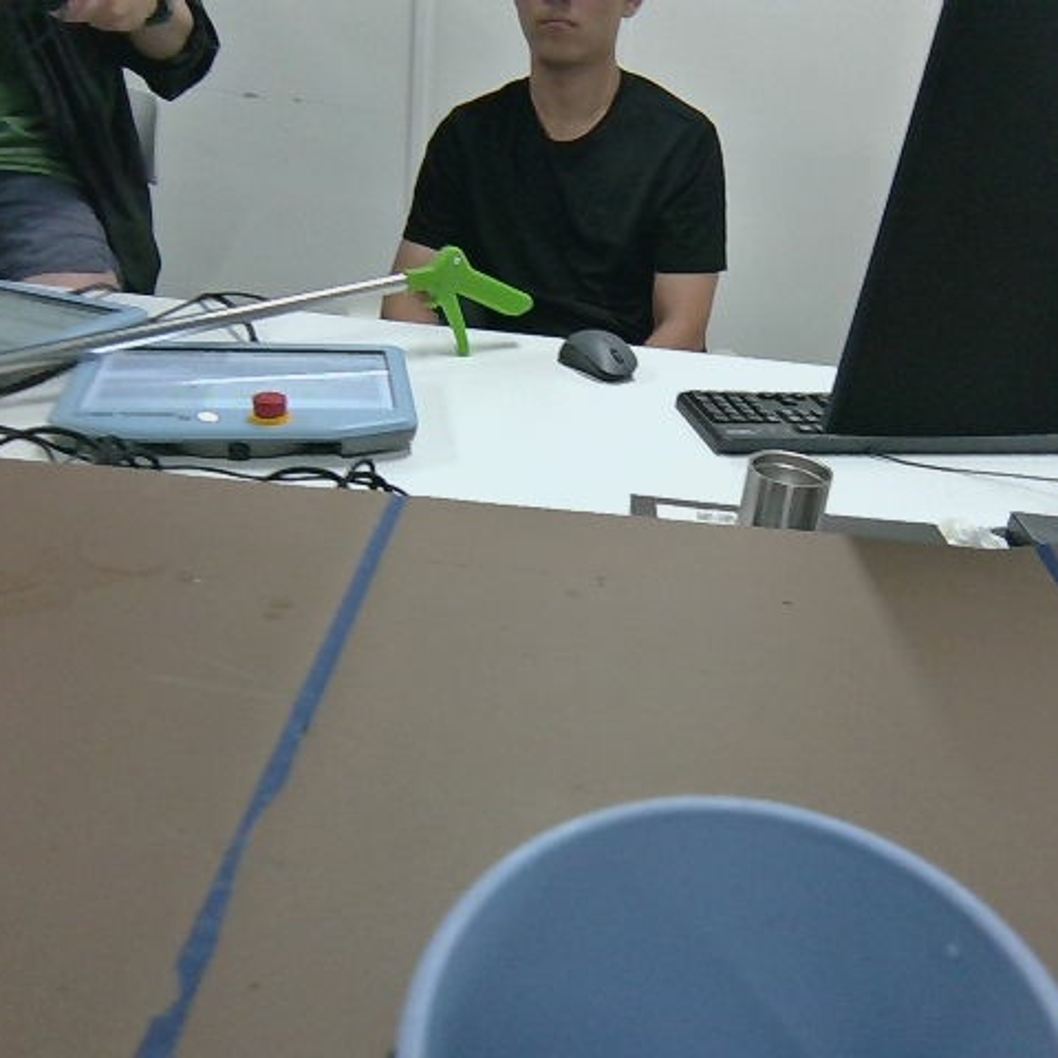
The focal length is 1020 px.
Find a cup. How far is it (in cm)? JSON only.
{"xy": [787, 486], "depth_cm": 65.5}
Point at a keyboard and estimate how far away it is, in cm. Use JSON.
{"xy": [739, 424], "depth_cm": 102.7}
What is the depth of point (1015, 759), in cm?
45.1
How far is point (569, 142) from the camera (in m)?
1.46
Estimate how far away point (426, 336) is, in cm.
121.6
